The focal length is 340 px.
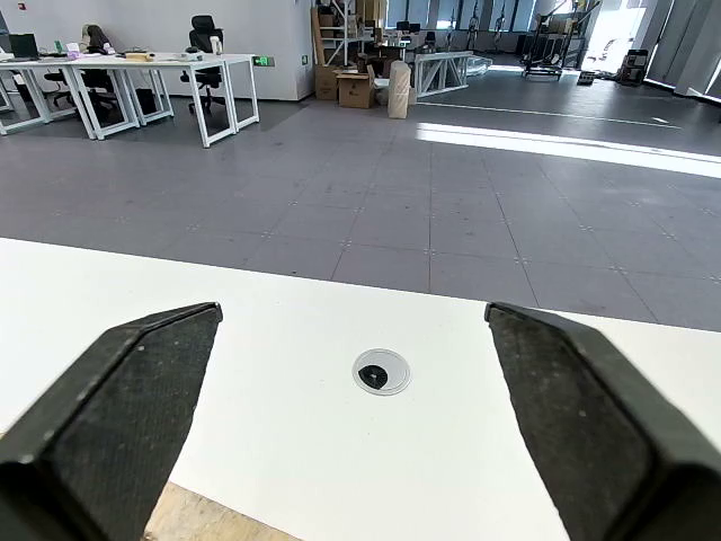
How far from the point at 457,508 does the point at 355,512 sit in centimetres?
7.5

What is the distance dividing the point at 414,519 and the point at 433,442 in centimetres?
6.1

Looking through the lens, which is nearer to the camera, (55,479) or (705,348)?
(55,479)

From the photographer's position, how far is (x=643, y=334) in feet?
1.270

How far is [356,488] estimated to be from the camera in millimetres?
258

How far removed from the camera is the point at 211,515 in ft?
0.716

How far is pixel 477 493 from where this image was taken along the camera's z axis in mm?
258

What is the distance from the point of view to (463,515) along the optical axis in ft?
0.808

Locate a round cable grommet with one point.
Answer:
(382, 373)

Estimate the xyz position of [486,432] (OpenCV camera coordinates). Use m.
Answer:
(0.111, 0.120, 0.295)

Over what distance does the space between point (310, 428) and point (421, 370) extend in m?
0.123

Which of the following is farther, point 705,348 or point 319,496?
point 705,348

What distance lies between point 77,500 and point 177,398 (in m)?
0.029

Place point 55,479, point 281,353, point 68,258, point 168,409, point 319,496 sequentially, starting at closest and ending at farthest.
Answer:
point 55,479, point 168,409, point 319,496, point 281,353, point 68,258

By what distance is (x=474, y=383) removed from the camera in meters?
0.334

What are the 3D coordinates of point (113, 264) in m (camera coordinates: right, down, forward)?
(-0.340, -0.039, 0.479)

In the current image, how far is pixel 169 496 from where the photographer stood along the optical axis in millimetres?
226

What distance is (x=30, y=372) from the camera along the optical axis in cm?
33.4
